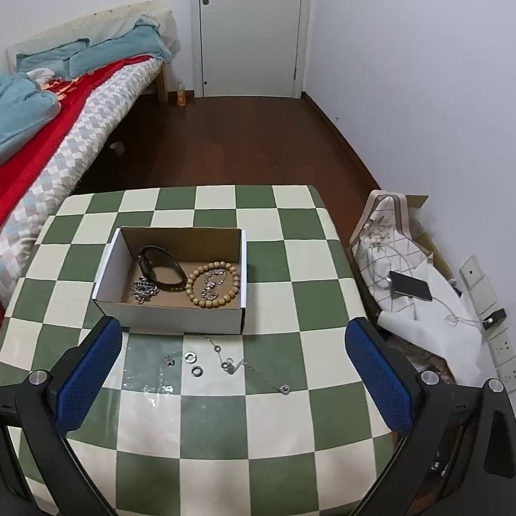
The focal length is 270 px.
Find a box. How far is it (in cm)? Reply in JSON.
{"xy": [194, 246], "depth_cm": 38.4}
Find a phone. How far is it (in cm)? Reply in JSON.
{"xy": [405, 285], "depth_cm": 64.7}
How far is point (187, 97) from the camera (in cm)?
209.0
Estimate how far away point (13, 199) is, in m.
0.46
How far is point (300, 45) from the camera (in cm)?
176.4
